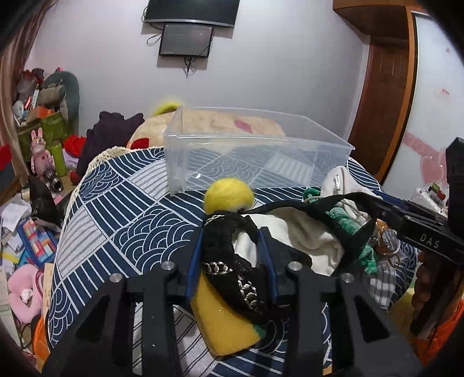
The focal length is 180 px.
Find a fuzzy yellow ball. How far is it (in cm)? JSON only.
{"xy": [228, 197], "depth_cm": 15.2}
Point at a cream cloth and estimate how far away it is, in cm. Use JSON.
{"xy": [293, 232], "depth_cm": 13.7}
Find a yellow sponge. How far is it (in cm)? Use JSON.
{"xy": [223, 322], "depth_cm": 6.5}
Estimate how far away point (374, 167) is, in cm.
158.7
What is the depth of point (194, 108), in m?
0.295
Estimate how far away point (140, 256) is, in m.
0.138
